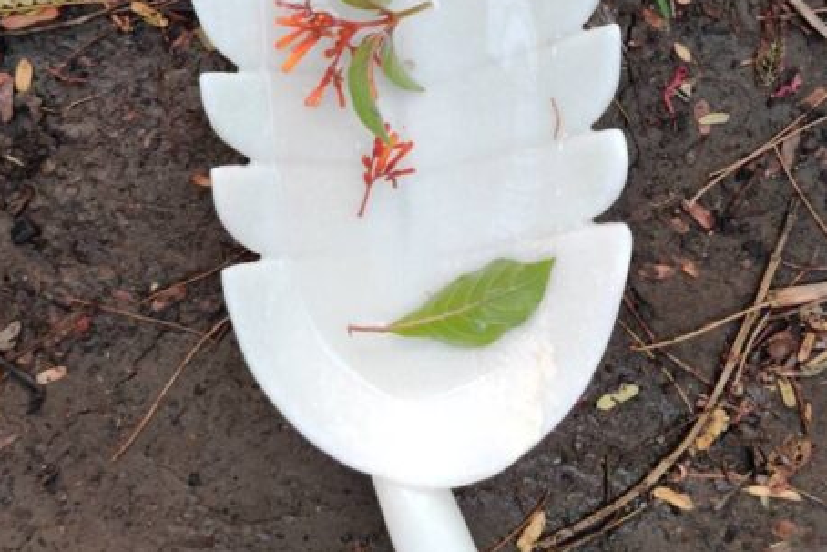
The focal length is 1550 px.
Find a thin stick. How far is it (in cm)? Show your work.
Location: (702, 418)
Endpoints: (552, 549), (793, 206)
Apparent size = √((793 − 552)² + (549 − 206)²) = 419 px
Real size ≈ 17.9 cm
Distance from the camera = focal length × real size / apparent size = 1550 × 17.9 / 419 = 66.2 cm
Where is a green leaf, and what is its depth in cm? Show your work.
Location: (476, 305)
Endpoints: (354, 330), (551, 274)
Apparent size = √((551 − 354)² + (330 − 274)²) = 205 px
Real size ≈ 7.4 cm
Distance from the camera = focal length × real size / apparent size = 1550 × 7.4 / 205 = 56.0 cm
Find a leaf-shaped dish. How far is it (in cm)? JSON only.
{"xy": [456, 51], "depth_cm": 58.9}
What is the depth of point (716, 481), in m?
0.67
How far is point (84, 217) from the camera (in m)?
0.64
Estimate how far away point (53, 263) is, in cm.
64.0
